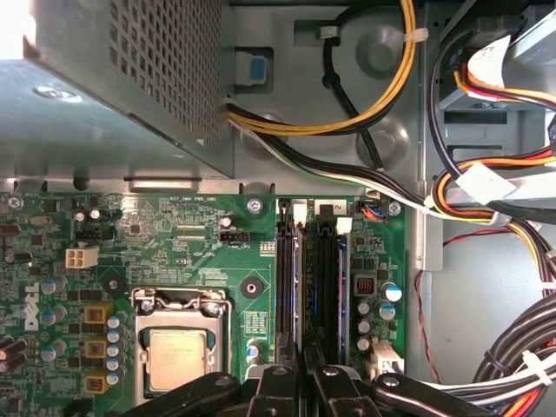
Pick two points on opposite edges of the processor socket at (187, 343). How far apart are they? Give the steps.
Real size ≈ 5.0 cm
Edges: (136, 346), (231, 342)
Apparent size = √((231 - 136)² + (346 - 342)²) = 95 px
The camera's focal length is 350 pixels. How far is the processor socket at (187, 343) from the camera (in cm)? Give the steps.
Depth = focal length · real size / apparent size = 350 · 5.0 / 95 = 18.4 cm
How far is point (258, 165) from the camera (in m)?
0.192
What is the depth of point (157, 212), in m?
0.185
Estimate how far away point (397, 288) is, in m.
0.171
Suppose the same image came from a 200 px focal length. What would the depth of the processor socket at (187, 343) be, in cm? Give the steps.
Depth = focal length · real size / apparent size = 200 · 5.0 / 95 = 10.5 cm
